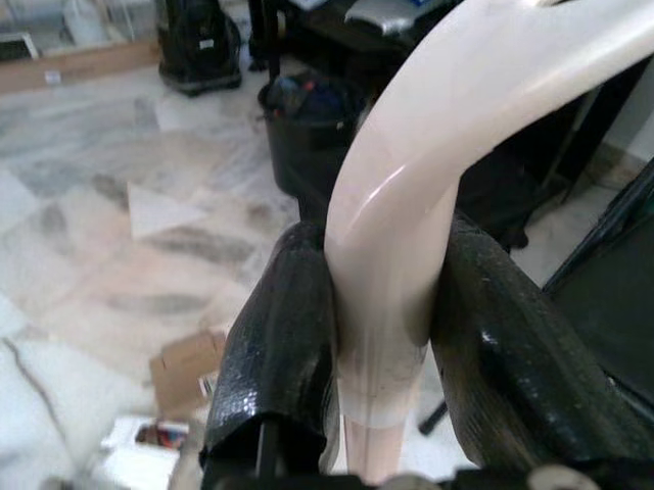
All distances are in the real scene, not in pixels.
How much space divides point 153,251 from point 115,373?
315 millimetres

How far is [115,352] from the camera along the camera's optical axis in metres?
0.85

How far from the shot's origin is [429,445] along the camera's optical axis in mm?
740

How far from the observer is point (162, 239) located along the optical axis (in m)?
1.06

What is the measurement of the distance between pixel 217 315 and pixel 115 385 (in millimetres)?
231

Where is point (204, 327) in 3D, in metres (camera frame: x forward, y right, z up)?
(0.893, -0.264, -0.192)

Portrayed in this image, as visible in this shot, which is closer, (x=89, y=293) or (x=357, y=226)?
(x=357, y=226)

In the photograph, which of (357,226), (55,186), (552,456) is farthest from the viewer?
(55,186)

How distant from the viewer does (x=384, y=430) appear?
0.366 ft

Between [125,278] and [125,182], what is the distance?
0.38 metres

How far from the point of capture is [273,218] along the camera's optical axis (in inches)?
44.57

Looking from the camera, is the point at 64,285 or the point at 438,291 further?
the point at 64,285

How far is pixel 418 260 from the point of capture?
6.5cm

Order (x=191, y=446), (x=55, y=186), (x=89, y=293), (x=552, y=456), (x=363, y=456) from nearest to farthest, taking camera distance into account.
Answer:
(x=552, y=456) → (x=363, y=456) → (x=191, y=446) → (x=89, y=293) → (x=55, y=186)

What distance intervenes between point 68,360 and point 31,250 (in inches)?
13.85

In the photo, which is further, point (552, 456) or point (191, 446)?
point (191, 446)

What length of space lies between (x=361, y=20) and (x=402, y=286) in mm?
1033

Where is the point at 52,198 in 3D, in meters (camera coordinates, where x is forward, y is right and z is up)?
(1.157, -0.768, 0.110)

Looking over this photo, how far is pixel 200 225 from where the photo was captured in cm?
110.2

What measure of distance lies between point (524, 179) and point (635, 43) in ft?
3.02

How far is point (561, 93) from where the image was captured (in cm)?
7.7

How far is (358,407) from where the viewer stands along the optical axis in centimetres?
10.3

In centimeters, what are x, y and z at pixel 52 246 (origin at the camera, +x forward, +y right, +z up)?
(103.2, -68.6, -2.2)
